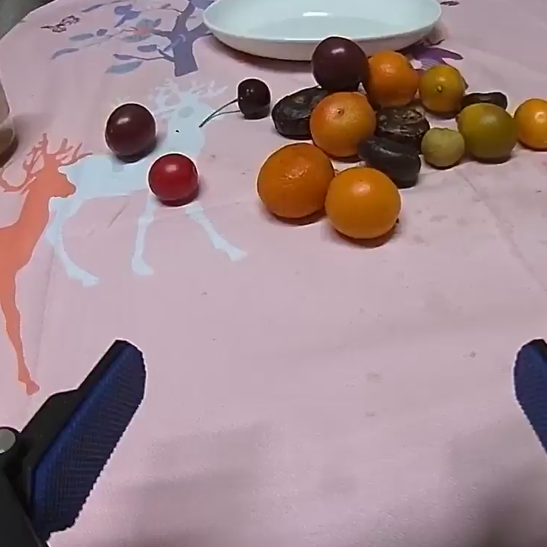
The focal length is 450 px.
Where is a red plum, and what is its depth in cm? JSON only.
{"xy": [173, 178], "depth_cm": 25.9}
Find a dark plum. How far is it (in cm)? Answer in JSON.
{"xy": [339, 63], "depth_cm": 30.5}
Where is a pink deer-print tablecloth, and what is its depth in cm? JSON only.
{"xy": [335, 325], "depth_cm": 20.0}
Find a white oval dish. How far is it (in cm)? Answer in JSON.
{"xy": [324, 19], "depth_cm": 48.7}
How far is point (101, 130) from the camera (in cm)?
33.7
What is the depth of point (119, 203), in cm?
27.0
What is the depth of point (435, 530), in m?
0.129
